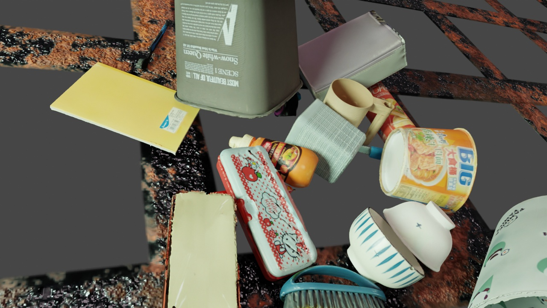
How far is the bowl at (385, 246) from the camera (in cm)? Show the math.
Edge pixels: (357, 216), (411, 284)
Real size ≈ 12.3 cm
Size in the image = sqrt((411 - 357)^2 + (284 - 216)^2) = 87 px
Focal length ≈ 390 px
Distance = focal length * real size / size in the image = 390 * 12.3 / 87 = 55.1 cm
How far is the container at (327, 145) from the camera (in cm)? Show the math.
Edge pixels: (295, 120), (350, 162)
Real size ≈ 12.1 cm
Size in the image = sqrt((350 - 295)^2 + (162 - 120)^2) = 69 px
Distance = focal length * real size / size in the image = 390 * 12.1 / 69 = 68.4 cm
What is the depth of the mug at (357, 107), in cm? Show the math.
Edge pixels: (328, 89), (382, 124)
Real size ≈ 12.4 cm
Size in the image = sqrt((382 - 328)^2 + (124 - 89)^2) = 64 px
Distance = focal length * real size / size in the image = 390 * 12.4 / 64 = 75.6 cm
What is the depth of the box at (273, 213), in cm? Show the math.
Edge pixels: (236, 148), (294, 273)
Real size ≈ 19.6 cm
Size in the image = sqrt((294 - 236)^2 + (273 - 148)^2) = 138 px
Distance = focal length * real size / size in the image = 390 * 19.6 / 138 = 55.4 cm
